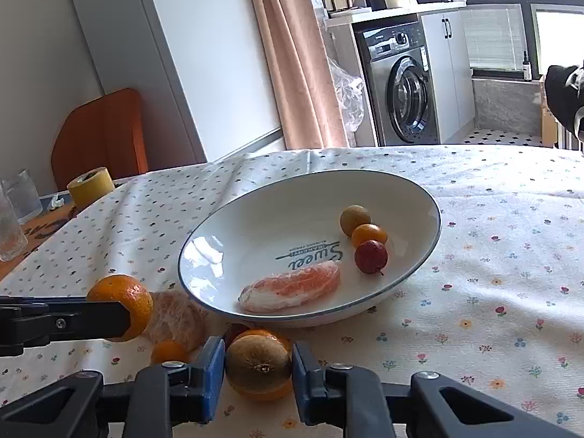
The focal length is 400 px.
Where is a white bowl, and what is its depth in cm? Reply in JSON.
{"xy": [282, 226], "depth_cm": 37.5}
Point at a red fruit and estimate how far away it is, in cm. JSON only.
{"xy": [372, 255], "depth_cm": 27.7}
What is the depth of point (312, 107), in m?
1.276
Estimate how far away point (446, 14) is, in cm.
191.1
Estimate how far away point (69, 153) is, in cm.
129.0
